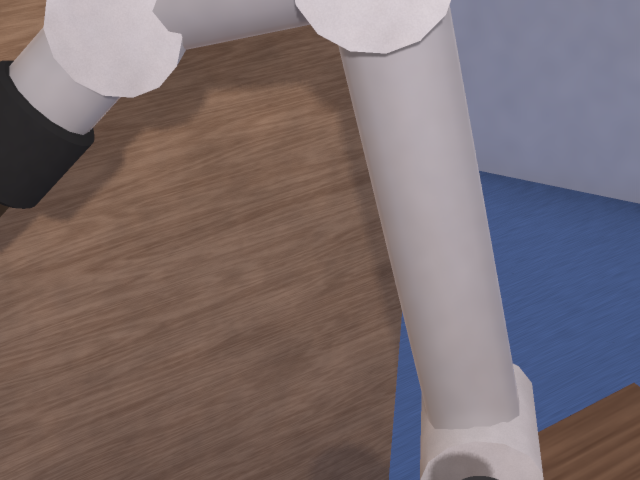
Of the spot at pixel (23, 40) and the spot at pixel (110, 14), the more distant from the viewpoint is the spot at pixel (23, 40).
Straight-line distance, the spot at pixel (433, 451) to the spot at pixel (23, 40): 42.0 cm.
Measured from the camera, the spot at pixel (62, 461) is 94.2 cm away.
The camera's distance to the spot at pixel (10, 131) comes out to 52.5 cm.
Measured from the camera, the spot at pixel (85, 109) is 53.4 cm away.
Between the spot at pixel (433, 451) and the spot at pixel (414, 375), the greater distance from the camera belongs to the spot at pixel (414, 375).
The straight-line distance between the spot at pixel (110, 14) and the spot at pixel (85, 109) is 6.0 cm.
